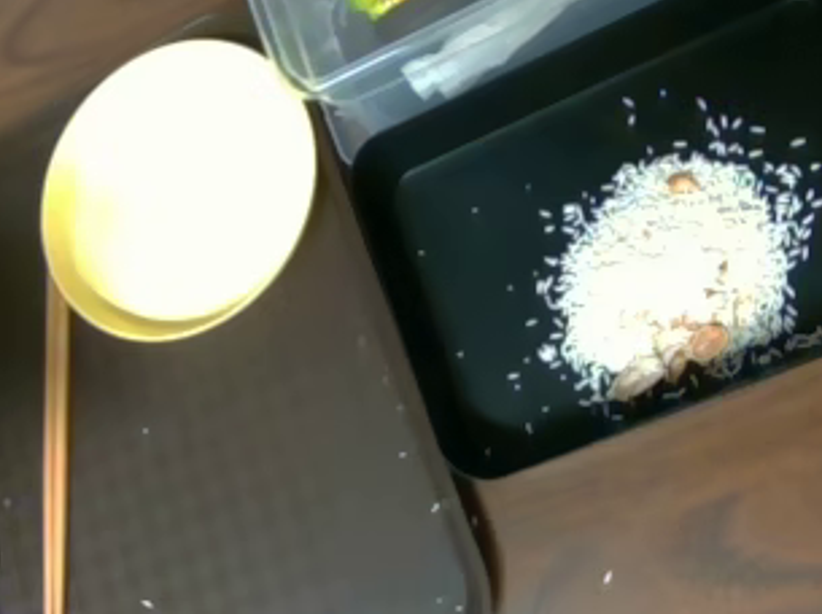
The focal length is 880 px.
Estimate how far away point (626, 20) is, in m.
0.447
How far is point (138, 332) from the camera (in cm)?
50.8
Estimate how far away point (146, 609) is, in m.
0.476
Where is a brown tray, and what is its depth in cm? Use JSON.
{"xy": [278, 599], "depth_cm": 45.4}
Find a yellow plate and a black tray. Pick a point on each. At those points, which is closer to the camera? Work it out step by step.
Yellow plate: at (184, 162), depth ≈ 54.1 cm
Black tray: at (777, 41), depth ≈ 44.5 cm
Comparison: 44.5 < 54.1
Closer: black tray
